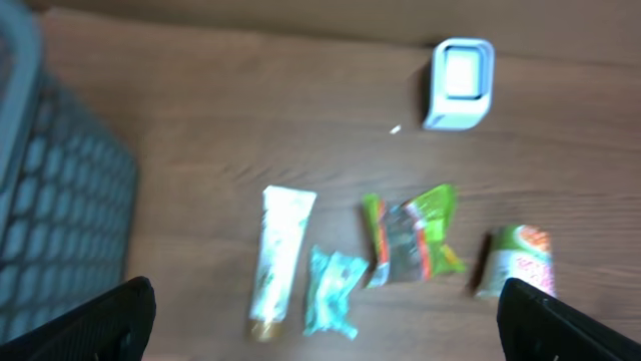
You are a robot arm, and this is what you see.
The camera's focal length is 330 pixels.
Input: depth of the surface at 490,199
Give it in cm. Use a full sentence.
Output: The camera's distance to the surface at 490,199 comes out to 53.8 centimetres.
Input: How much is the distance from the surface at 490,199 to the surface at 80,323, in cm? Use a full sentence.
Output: Between the surface at 490,199 and the surface at 80,323, the distance is 57.5 centimetres.
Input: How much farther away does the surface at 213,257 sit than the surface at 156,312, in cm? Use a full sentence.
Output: The surface at 213,257 is more remote from the camera than the surface at 156,312 by 40.0 centimetres.
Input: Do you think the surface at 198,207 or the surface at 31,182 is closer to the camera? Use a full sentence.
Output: Looking at the surface at 198,207 and the surface at 31,182, the camera sits closer to the surface at 31,182.
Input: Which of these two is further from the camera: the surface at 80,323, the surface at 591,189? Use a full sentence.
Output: Seen from the camera, of the surface at 80,323 and the surface at 591,189 the further one is the surface at 591,189.
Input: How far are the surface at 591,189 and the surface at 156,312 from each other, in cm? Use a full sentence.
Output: The surface at 591,189 and the surface at 156,312 are 68.7 centimetres apart.
